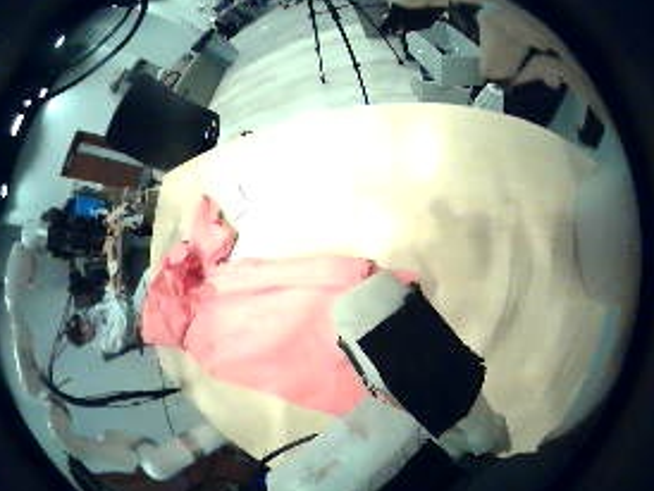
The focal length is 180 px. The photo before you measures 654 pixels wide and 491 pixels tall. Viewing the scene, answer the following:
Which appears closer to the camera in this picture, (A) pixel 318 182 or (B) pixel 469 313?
(B) pixel 469 313

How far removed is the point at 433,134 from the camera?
185mm

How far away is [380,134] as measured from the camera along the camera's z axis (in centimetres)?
21.0

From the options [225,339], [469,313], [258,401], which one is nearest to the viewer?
[469,313]

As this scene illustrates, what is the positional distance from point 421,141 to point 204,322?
44.6cm

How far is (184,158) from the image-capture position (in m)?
0.772

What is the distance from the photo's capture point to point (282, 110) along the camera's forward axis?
1.263m

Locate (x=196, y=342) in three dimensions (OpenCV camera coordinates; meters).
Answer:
(-0.248, 0.187, 0.264)

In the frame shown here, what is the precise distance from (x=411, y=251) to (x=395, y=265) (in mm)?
24

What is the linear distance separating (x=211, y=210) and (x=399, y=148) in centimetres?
35.0

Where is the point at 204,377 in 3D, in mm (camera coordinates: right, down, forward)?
(-298, 331, 314)

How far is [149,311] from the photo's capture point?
0.252m

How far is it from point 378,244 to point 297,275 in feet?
0.319

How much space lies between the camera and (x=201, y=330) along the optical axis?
27.0cm

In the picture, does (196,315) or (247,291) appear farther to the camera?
(196,315)

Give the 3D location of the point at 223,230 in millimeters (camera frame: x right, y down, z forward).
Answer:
(-177, -28, 278)

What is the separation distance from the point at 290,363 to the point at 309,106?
156.3 centimetres

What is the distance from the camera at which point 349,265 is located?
0.143 meters

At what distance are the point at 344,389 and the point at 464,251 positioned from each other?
21.9cm

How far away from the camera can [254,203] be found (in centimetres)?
27.8

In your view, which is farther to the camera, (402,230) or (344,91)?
(344,91)

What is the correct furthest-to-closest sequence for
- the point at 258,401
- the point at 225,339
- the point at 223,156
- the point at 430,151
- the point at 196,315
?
1. the point at 223,156
2. the point at 196,315
3. the point at 258,401
4. the point at 225,339
5. the point at 430,151

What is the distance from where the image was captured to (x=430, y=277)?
0.586ft
